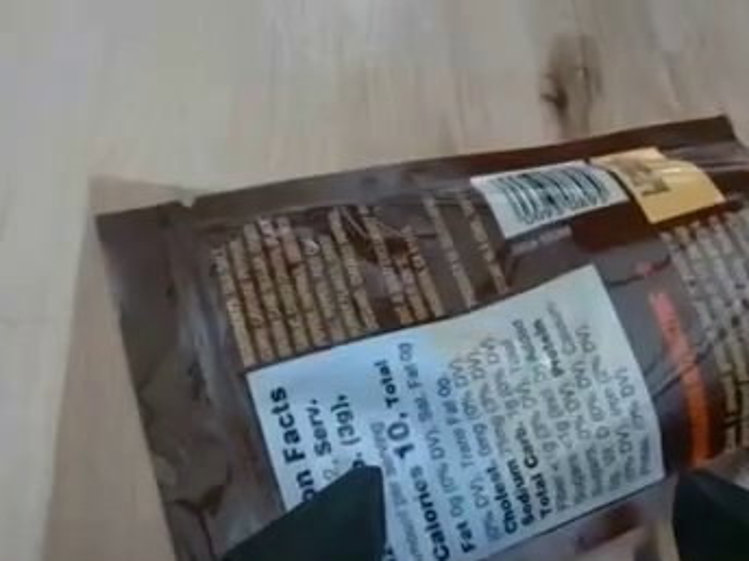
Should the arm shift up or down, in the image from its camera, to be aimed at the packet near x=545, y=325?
Up
